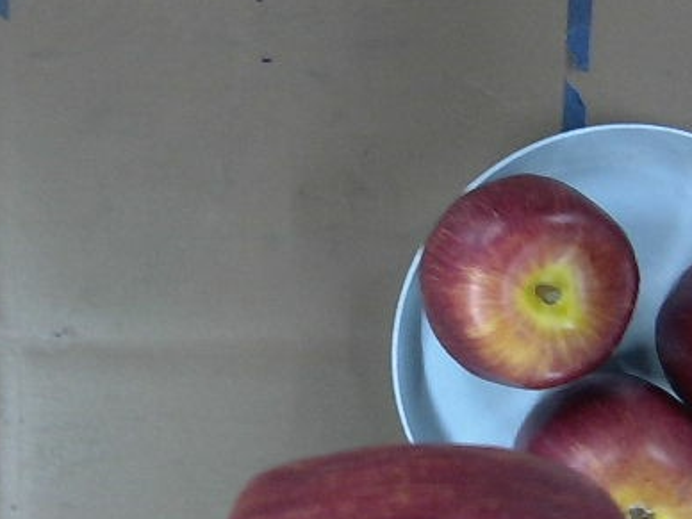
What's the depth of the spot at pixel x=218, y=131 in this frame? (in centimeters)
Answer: The depth is 34.4 cm.
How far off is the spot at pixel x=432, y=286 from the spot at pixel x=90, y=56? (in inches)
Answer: It's about 6.7 in.
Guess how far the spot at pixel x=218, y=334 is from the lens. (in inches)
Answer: The depth is 13.8 in.
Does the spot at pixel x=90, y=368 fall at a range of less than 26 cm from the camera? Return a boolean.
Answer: False
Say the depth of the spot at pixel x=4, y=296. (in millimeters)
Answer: The camera is 348 mm from the spot at pixel x=4, y=296.
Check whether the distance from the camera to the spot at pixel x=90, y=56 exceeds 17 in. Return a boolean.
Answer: False
